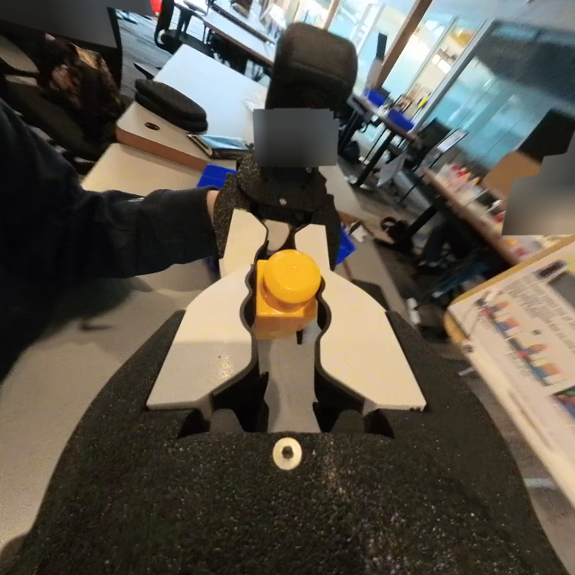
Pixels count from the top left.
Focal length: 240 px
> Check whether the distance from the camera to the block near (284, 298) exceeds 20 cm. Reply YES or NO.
NO
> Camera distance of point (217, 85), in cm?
Approximately 106.9 cm
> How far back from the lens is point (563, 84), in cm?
Approximately 314.1 cm
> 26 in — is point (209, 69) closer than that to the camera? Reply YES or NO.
NO
